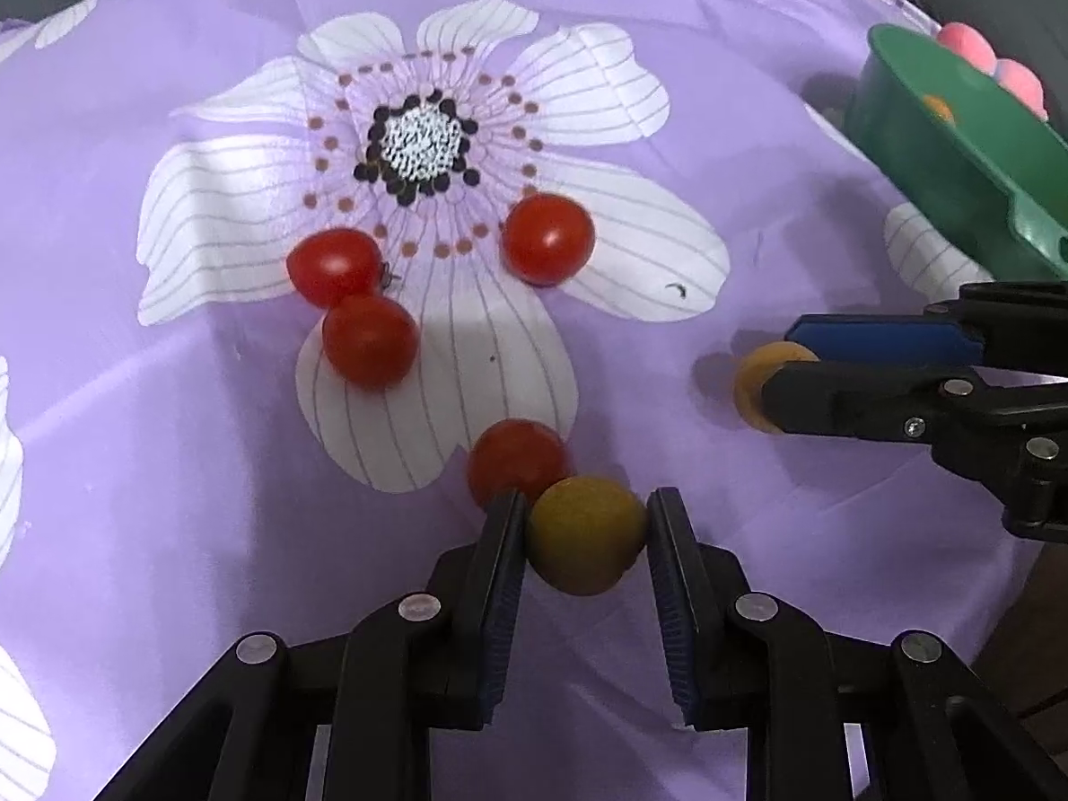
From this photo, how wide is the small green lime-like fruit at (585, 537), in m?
0.023m
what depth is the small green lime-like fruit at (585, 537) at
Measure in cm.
10.6cm
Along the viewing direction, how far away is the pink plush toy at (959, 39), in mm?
478mm
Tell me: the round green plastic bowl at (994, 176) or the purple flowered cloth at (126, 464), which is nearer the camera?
The purple flowered cloth
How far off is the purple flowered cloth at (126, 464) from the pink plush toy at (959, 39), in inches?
31.6in
